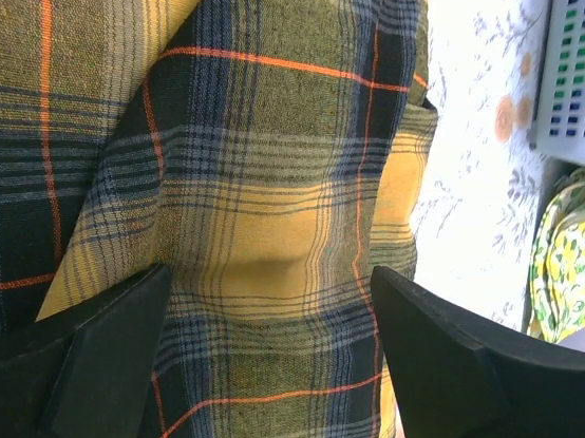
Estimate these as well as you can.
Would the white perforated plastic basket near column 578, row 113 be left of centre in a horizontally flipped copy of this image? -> Yes.
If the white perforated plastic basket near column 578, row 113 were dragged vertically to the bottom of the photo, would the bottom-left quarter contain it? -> No.
